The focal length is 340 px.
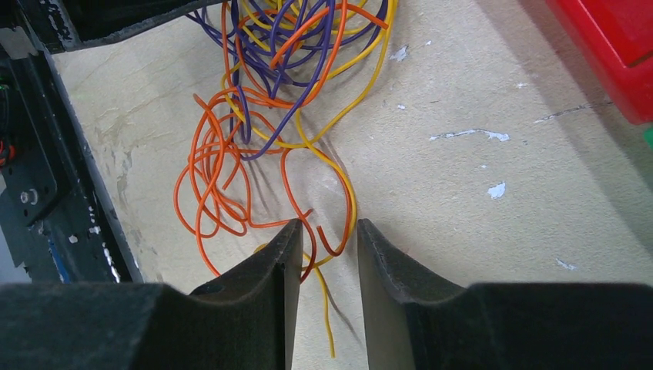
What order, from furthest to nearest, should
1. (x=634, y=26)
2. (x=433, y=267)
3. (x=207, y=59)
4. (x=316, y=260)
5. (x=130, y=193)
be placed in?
(x=130, y=193)
(x=207, y=59)
(x=316, y=260)
(x=433, y=267)
(x=634, y=26)

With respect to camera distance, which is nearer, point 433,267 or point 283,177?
point 433,267

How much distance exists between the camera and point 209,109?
0.585ft

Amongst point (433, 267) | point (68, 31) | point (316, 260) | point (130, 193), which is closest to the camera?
point (68, 31)

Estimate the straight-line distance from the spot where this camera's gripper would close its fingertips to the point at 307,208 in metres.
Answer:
0.027

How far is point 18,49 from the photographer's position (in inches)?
3.81

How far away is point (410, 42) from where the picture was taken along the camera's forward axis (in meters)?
0.144

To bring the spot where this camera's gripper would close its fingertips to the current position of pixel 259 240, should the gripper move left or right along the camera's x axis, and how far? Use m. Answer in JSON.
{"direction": "left", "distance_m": 0.040}

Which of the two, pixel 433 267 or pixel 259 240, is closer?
pixel 433 267

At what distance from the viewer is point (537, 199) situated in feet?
0.421

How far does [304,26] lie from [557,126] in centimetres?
10.6

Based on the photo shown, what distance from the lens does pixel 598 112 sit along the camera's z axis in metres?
0.118

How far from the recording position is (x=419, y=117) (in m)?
0.145

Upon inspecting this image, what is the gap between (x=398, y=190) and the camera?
0.499 feet

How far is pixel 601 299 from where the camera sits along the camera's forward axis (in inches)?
1.29

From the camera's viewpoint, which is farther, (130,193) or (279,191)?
(130,193)

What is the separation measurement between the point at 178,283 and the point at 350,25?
19.2cm

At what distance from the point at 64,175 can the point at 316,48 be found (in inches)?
9.37

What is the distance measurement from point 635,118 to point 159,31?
9.55 inches

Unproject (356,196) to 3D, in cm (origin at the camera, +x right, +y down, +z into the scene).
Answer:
(1.2, 0.3, 16.1)

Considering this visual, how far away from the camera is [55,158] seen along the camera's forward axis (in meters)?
0.265

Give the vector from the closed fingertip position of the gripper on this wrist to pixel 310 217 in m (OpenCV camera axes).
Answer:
(-0.010, -0.001, 0.024)

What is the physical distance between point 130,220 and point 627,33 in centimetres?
27.8

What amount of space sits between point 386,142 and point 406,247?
4.9cm

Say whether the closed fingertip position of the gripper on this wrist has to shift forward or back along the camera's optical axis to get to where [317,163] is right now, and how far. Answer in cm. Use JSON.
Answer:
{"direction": "forward", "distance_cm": 1.9}

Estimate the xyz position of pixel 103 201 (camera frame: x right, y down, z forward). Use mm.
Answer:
(-176, 8, 255)

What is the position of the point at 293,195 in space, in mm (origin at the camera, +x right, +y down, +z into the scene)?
(-21, 3, 177)
